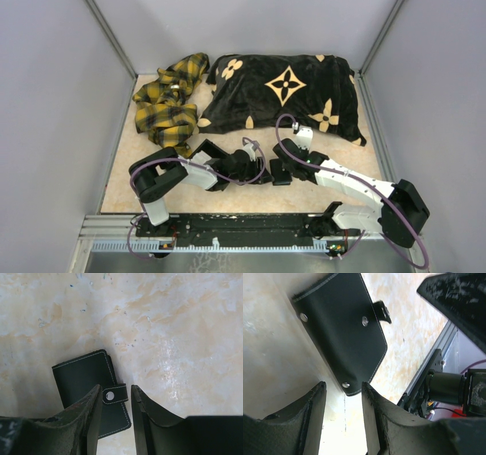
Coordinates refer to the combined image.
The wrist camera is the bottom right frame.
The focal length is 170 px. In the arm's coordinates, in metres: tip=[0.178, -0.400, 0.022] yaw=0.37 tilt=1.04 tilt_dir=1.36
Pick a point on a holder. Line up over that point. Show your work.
Holder: pixel (341, 330)
Going straight down, the gripper lands at: (330, 383)
Offset right in the picture ≈ -0.002 m
Offset up in the picture ≈ 0.049 m
Picture right, in the arm's axes = (cos(yaw), sin(yaw)) = (cos(0.37), sin(0.37)) = (0.932, 0.362)
Picture up, in the arm's axes = (-sin(yaw), cos(yaw)) = (-0.362, 0.932)
Move = offset right · picture right + offset up · picture up = -0.002 · (0.932, 0.362) + 0.049 · (-0.362, 0.932) = (-0.020, 0.045) m
Target = tip + move = (0.178, -0.400) + (-0.020, 0.045) = (0.158, -0.355) m
Length of the move = √((-0.020)² + 0.045²) = 0.049 m
Lined up before moving (within 0.02 m)? 0.049 ≥ 0.02, so no
